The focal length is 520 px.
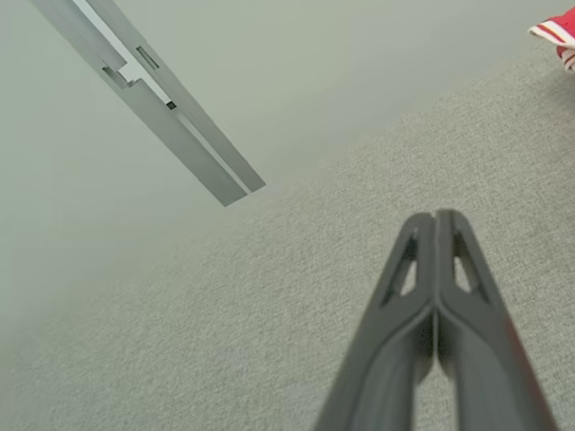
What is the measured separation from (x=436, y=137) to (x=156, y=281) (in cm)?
25.8

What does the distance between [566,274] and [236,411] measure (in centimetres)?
17.7

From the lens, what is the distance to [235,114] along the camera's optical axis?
79.2 centimetres

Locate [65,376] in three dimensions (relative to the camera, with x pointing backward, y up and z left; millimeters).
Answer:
(-435, -118, 159)

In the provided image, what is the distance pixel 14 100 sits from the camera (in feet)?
2.631

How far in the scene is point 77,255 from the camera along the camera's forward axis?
947 mm

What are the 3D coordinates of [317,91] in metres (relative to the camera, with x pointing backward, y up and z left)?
(-0.757, 0.180, -0.042)

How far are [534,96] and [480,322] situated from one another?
30.7 centimetres

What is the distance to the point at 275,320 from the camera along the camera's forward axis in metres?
0.317

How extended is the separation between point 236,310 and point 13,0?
0.588 meters

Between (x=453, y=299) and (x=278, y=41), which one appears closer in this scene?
(x=453, y=299)

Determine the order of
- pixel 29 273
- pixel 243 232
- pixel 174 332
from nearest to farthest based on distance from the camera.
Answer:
pixel 174 332, pixel 243 232, pixel 29 273

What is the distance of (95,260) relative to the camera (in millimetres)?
947

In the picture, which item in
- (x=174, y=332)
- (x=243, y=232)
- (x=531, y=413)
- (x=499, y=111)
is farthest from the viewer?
(x=243, y=232)

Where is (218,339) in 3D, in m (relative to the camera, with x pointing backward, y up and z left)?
(-0.339, -0.075, 0.040)

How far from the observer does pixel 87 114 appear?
80.8 cm

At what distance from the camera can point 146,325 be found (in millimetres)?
413

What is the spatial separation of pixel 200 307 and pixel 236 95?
1.500ft

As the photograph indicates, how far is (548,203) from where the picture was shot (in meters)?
0.247

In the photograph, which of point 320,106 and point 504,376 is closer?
point 504,376

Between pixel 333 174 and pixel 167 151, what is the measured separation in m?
0.465

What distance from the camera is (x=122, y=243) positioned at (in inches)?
36.48

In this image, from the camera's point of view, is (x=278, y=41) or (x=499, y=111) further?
(x=278, y=41)
